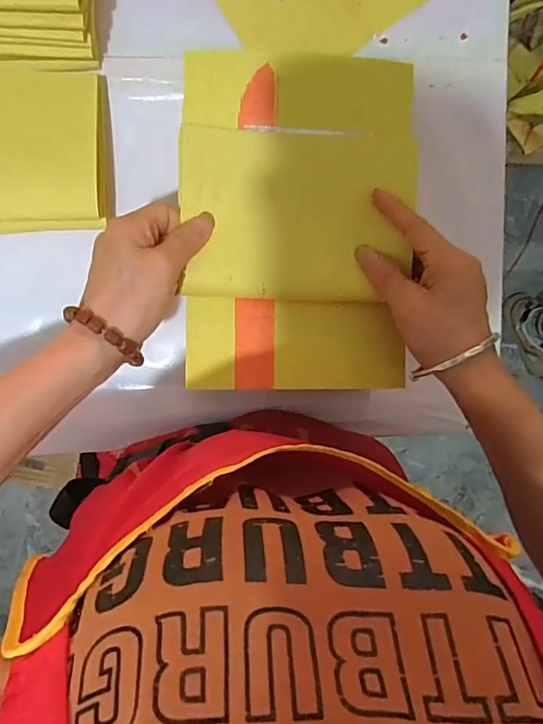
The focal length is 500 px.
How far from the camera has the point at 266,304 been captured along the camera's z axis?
0.353 metres

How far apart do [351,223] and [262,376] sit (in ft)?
0.407

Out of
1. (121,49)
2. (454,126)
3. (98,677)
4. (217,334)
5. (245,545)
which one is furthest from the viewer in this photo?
(454,126)

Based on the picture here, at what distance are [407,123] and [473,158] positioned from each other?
0.153 meters

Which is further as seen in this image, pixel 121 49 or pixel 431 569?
pixel 121 49

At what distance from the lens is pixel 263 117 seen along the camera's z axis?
1.103 feet

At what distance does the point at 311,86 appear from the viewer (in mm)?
329

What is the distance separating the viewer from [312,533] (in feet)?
0.622

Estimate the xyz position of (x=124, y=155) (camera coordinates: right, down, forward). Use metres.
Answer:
(-0.122, -0.172, 0.407)

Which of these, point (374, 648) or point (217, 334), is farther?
point (217, 334)

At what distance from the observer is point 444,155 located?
0.446 metres

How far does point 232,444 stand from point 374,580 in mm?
156

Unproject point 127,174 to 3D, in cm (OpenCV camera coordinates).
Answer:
(-12.0, -15.7, 40.9)

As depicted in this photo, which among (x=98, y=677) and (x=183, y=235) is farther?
(x=183, y=235)

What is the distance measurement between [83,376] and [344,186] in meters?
0.212

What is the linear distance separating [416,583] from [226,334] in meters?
0.215

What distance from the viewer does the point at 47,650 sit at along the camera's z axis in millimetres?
171

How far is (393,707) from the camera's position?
5.95 inches

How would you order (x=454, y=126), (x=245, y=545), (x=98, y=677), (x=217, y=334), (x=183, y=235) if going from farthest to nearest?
(x=454, y=126) → (x=217, y=334) → (x=183, y=235) → (x=245, y=545) → (x=98, y=677)

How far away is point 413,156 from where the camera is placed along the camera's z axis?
13.05 inches

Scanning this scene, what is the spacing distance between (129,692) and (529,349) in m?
1.458

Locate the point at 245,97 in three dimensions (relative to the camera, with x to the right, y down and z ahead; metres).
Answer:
(-0.018, -0.180, 0.333)

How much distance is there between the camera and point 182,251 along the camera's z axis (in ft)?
1.002
